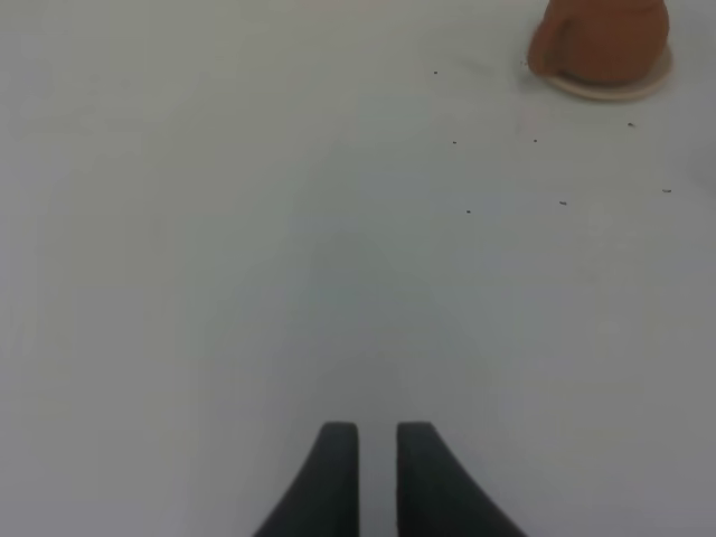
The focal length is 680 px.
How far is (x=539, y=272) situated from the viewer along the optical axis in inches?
15.13

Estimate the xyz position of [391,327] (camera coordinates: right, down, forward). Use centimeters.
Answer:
(1.9, 3.3, 37.0)

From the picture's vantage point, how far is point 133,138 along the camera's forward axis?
0.461 metres

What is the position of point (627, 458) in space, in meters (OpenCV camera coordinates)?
(0.128, 0.091, 0.325)

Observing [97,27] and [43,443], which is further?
[97,27]

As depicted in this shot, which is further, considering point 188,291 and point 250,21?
point 250,21

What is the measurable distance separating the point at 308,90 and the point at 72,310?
0.214 metres

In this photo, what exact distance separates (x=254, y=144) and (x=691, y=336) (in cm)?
28.5

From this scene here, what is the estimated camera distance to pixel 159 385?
0.359 metres

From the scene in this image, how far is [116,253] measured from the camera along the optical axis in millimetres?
408

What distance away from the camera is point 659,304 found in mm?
369

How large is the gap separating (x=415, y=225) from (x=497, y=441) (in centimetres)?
13.7

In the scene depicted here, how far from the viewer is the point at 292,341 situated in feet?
1.210

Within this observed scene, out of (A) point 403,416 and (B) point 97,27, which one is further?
(B) point 97,27

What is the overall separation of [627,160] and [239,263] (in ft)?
0.805

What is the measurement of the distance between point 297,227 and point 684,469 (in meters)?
0.241

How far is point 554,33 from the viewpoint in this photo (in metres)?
0.429

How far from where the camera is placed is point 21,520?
32.3 centimetres

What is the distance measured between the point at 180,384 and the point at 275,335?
5.5 centimetres

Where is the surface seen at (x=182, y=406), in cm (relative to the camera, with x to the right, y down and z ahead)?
(-8.9, 7.2, 35.2)

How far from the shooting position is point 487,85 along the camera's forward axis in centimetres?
46.6
